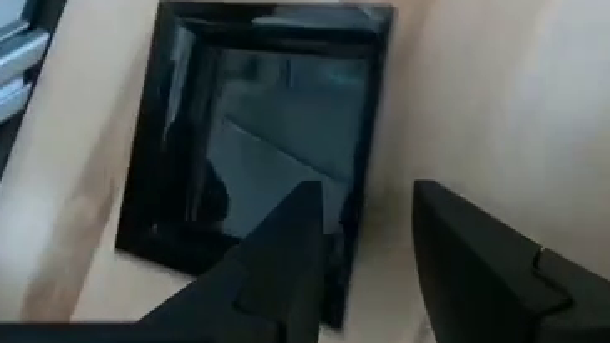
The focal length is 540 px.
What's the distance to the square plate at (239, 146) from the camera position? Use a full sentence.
By my estimate, the square plate at (239, 146) is 130mm from the camera.
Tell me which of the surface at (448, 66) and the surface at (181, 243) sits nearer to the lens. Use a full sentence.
Between the surface at (448, 66) and the surface at (181, 243), the one closer to the camera is the surface at (448, 66).
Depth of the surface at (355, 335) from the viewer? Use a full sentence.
The distance between the camera and the surface at (355, 335) comes out to 119mm.
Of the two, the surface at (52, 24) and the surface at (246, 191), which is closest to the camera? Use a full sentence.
Between the surface at (52, 24) and the surface at (246, 191), the one closer to the camera is the surface at (246, 191).
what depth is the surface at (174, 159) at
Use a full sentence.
The image puts the surface at (174, 159) at a depth of 134mm.
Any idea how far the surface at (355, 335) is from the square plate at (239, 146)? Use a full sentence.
The 3D distance between the surface at (355, 335) and the square plate at (239, 146) comes to 49mm.
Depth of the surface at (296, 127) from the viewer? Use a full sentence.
From where the picture was taken, the surface at (296, 127) is about 122mm away.
